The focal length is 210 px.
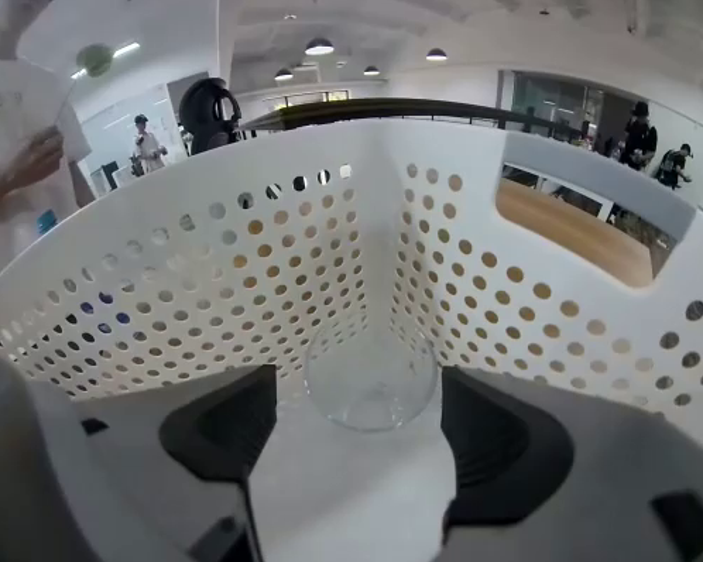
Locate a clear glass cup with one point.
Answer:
(371, 380)

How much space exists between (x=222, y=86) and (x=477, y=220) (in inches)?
32.97

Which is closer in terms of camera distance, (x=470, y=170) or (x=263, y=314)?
(x=470, y=170)

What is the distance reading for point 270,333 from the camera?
15.8 cm

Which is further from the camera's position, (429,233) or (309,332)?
(309,332)

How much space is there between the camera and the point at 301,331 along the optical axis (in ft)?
0.572

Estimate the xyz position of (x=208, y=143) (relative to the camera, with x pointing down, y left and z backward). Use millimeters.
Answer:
(-358, 383, -439)

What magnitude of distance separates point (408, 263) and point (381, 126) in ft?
0.322

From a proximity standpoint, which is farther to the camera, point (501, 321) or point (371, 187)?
point (371, 187)

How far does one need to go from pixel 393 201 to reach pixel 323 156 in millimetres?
57

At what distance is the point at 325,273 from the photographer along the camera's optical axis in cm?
15.6

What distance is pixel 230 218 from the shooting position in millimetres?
105

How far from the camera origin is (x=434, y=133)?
96 mm

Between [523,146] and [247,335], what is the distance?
0.196m

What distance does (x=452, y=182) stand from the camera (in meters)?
0.101

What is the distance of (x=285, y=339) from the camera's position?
0.169 m

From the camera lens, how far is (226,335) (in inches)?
5.45

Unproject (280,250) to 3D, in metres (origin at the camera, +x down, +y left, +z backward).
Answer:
(-0.019, 0.045, -0.130)
